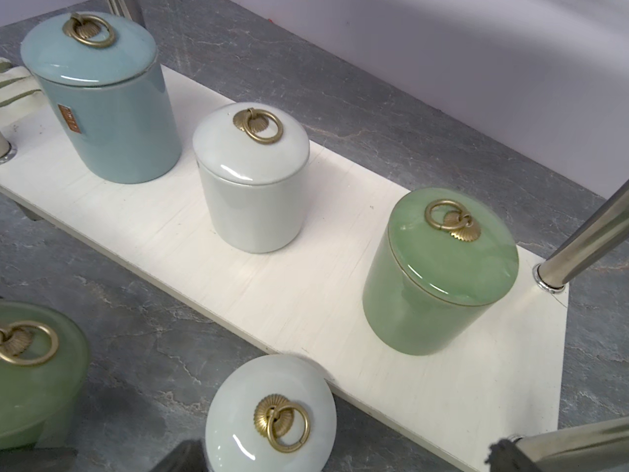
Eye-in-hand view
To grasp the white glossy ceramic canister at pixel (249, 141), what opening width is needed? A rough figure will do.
Roughly 70 mm

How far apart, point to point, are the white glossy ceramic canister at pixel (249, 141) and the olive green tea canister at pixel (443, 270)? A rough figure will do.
Roughly 137 mm

